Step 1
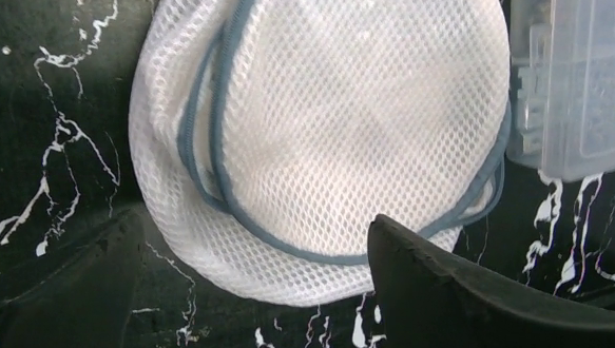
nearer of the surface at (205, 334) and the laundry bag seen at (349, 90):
the laundry bag seen at (349, 90)
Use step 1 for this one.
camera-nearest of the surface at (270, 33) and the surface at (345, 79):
the surface at (270, 33)
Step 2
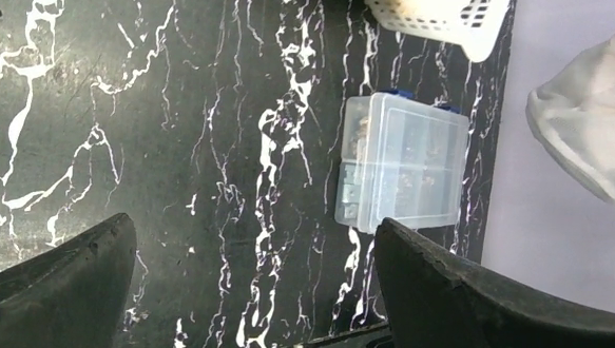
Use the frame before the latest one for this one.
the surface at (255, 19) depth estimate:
0.16 m
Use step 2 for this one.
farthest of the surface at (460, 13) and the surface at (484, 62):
the surface at (484, 62)
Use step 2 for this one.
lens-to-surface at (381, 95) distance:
0.43 m
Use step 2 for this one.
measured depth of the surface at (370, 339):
0.55 m
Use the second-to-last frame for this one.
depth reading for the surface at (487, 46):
0.22 m
